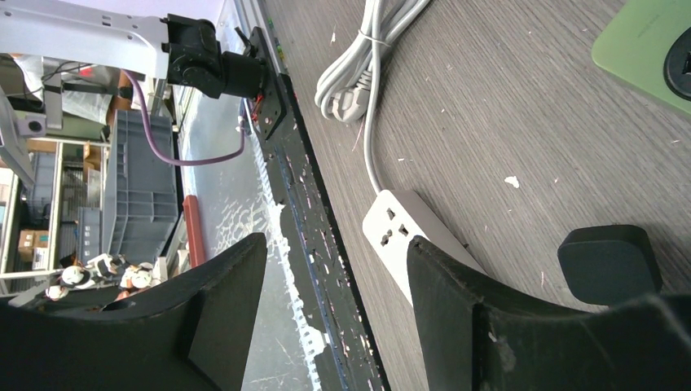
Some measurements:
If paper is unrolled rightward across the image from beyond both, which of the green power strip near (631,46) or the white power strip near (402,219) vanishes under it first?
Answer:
The white power strip.
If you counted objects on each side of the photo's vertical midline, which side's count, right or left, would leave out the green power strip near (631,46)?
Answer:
Left.
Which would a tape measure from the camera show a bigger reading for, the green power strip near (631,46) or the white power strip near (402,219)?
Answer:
The white power strip.
